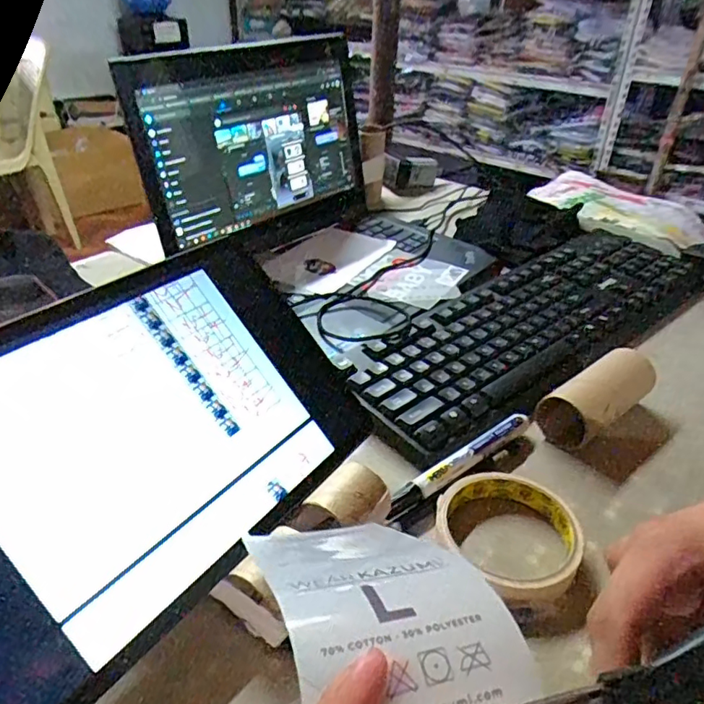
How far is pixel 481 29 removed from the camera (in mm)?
1913

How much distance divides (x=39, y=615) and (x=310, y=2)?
8.230 feet

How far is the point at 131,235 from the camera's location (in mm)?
658

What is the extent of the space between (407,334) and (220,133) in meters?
0.29

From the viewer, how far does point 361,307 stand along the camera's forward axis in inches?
21.91

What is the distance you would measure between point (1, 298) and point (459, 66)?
210.1 cm

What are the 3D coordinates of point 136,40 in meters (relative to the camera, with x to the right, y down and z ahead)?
(-0.884, -1.279, 2.300)

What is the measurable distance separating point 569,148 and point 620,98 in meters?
0.29

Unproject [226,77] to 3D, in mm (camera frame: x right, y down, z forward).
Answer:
(-122, -266, 545)

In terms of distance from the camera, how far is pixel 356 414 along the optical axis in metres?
0.43

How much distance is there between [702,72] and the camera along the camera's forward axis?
2018mm

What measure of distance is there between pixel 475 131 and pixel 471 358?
2.25 m

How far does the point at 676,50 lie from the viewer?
2.29 meters

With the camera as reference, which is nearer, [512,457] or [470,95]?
[512,457]

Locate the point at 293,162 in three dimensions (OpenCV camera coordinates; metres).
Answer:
(-0.068, -0.220, 0.652)

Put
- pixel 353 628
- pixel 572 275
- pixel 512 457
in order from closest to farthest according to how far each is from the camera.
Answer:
pixel 353 628, pixel 512 457, pixel 572 275

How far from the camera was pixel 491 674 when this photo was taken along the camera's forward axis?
182 millimetres

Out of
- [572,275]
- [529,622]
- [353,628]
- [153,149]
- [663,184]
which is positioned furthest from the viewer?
[663,184]

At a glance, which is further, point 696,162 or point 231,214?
point 696,162

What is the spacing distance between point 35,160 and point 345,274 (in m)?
1.76

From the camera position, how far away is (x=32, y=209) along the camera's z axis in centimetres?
195.9

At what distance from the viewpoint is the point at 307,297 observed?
565mm

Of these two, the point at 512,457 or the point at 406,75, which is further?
the point at 406,75
